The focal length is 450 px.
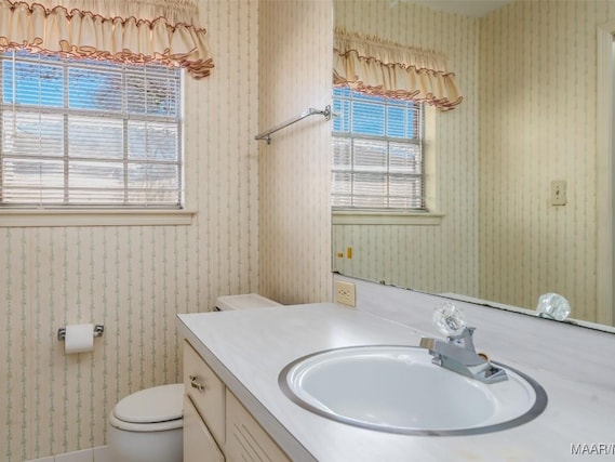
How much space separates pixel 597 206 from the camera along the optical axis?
2.86 feet

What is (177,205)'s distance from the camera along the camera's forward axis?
2.31m

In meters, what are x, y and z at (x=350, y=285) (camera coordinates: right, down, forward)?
(0.15, 0.19, 1.61)

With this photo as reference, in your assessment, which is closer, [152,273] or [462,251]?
[462,251]

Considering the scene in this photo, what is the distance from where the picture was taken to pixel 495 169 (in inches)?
42.1

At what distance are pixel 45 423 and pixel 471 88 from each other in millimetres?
2210

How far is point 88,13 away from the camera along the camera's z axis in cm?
199

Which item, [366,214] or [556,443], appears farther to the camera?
[366,214]

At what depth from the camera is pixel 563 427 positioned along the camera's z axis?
2.23 feet

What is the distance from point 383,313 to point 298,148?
2.87ft

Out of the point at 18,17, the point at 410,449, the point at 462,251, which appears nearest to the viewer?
the point at 410,449

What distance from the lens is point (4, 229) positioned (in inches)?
76.5

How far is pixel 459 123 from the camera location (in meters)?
1.18

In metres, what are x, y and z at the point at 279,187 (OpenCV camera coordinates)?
(-0.14, -0.21, 2.20)

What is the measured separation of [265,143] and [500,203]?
5.08 feet

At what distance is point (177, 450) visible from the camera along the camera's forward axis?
1.68m

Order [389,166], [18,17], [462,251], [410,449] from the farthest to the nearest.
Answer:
[18,17], [389,166], [462,251], [410,449]

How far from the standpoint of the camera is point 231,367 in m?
0.97

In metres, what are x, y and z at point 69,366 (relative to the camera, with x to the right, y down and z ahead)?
(-1.10, 0.63, 2.07)

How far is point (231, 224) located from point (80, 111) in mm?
901

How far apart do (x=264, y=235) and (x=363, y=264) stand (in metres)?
0.94

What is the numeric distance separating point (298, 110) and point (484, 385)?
1.43m

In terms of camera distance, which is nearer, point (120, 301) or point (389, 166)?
point (389, 166)
